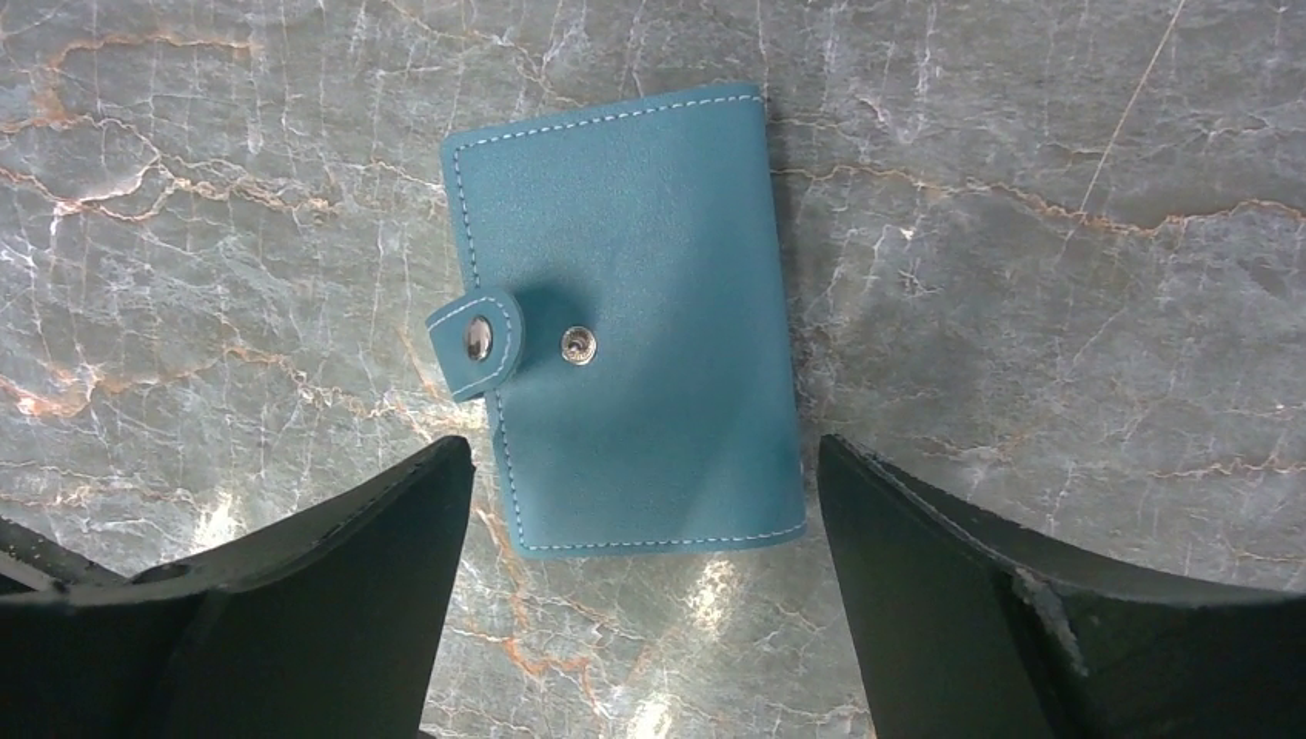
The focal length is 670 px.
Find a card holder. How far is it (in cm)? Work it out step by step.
Location: (613, 330)
Opposite edges: (584, 110), (631, 551)
Size in pixels = sqrt((631 - 584)^2 + (551 - 110)^2) = 443 px
True size ≈ 10.4 cm
Distance from the camera = focal length * true size / size in pixels = 670 * 10.4 / 443 = 15.7 cm
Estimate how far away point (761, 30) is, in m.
0.15
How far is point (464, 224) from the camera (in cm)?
15.9
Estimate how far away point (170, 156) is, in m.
0.18
